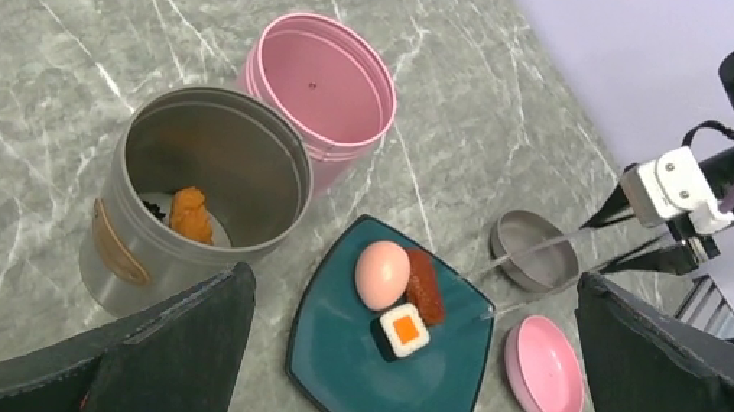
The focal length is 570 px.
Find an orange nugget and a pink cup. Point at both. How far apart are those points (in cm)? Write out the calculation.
Orange nugget: at (188, 220), depth ≈ 39.5 cm
Pink cup: at (311, 68), depth ≈ 45.0 cm
Gap in the image plane ≈ 14.1 cm
Depth gap = 45.0 − 39.5 = 5.5 cm
Total distance = √(gap in the image plane² + depth gap²) = √(14.1² + 5.5²) = 15.1 cm
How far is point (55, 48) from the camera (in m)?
0.438
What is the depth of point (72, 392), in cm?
7.7
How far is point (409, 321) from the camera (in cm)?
49.2
